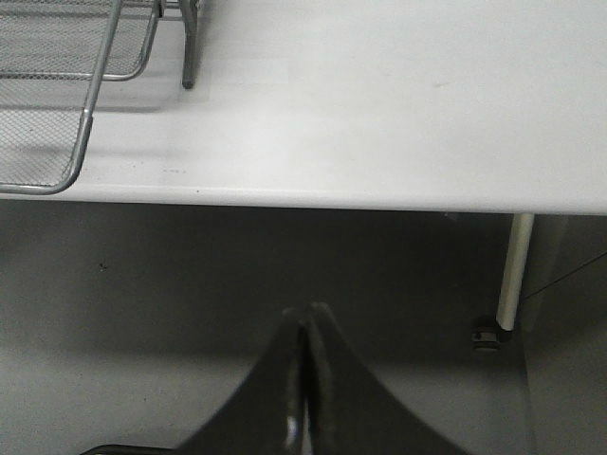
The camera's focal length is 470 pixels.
Is the spot at (292, 150) or is the spot at (129, 294) the farther one from the camera? Tell me briefly.
=> The spot at (129, 294) is more distant.
In this picture, how far from the camera is the spot at (415, 320)? Tell me briefly.
=> 109.4 cm or so.
What is the distance between the spot at (415, 320) and the spot at (292, 150), measured point to point? Tell me briefly.
=> I get 78.2 cm.
How far is the spot at (153, 226) from where the picture was taken? Tell me briefly.
=> 122.2 cm or so.
What distance is there between the spot at (131, 386) and the spot at (414, 363)? Tell me briefly.
=> About 64.9 cm.
At what distance from the camera does the spot at (414, 363) appear? Tell me briefly.
=> Close to 106.1 cm.
please estimate depth for the spot at (131, 386)
Tell me briefly.
=> Somewhere near 107.8 cm.
